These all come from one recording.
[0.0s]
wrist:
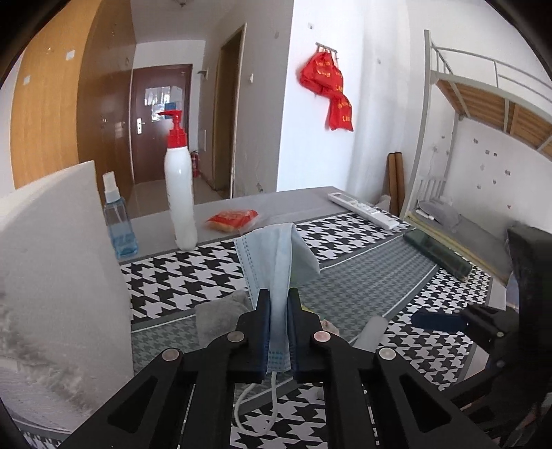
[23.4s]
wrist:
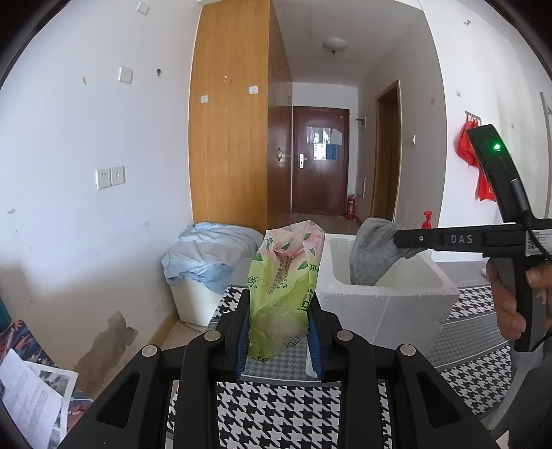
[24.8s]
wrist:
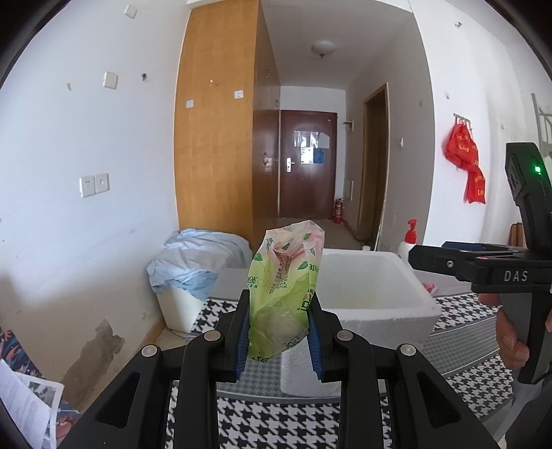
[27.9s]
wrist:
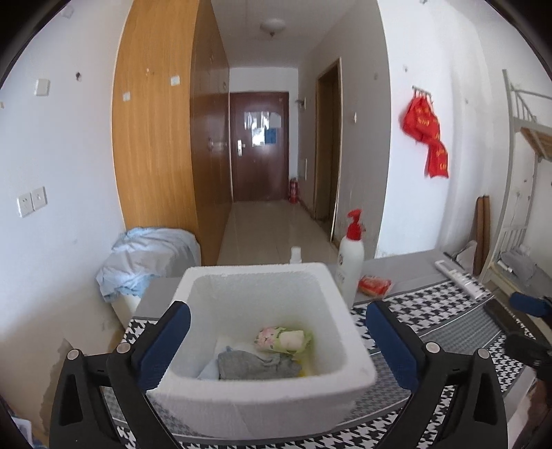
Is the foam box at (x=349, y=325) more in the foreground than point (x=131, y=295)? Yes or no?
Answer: yes
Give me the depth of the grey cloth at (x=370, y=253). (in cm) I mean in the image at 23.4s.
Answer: 22 cm
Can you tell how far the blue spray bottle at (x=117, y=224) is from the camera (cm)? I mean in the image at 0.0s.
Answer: 24 cm
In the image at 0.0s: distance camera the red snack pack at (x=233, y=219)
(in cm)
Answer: 34 cm
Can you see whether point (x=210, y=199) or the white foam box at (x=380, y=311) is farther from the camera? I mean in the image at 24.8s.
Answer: point (x=210, y=199)
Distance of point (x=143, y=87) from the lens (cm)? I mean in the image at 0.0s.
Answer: 218 cm
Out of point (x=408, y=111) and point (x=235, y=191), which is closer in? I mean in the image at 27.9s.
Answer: point (x=408, y=111)
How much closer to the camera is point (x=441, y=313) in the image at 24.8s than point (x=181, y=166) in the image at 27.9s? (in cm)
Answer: 98 cm
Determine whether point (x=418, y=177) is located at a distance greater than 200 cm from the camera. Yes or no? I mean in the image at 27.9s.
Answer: no
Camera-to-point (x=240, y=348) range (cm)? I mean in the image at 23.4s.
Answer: 8 cm
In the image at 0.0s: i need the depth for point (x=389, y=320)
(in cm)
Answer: 20 cm
